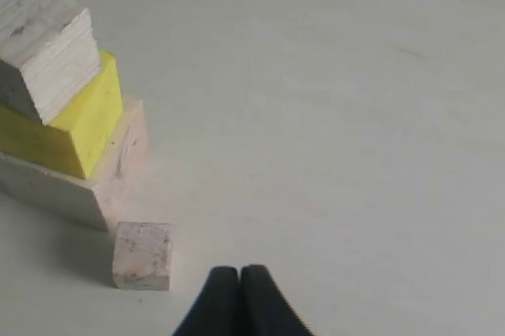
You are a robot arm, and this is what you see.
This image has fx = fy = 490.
Would a gripper starting at the left edge of the image have less or more risk of hitting the yellow cube at (x=69, y=145) than one at the right edge?

More.

From the camera's perspective, is 'to the left of the smallest cube at (x=142, y=259)' a wrong description of where the top cube at (x=22, y=41) is?

No.

Between saying the top cube at (x=22, y=41) is on the photo's right and saying it is on the photo's left, which is accurate, the second or the first?

The second.

Is the small cube at (x=89, y=200) less or more of a hazard to an arm working on the right side of the view than to one on the left?

Less.

